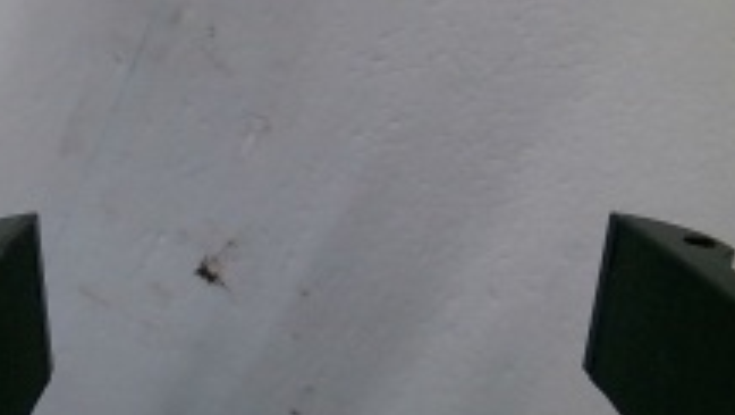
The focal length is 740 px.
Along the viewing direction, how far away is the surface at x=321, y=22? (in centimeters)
About 18.2 cm
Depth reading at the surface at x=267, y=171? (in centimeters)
About 18.5 cm
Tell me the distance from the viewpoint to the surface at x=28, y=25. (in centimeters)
About 18.2 cm
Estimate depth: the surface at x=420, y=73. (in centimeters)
About 18.4 cm
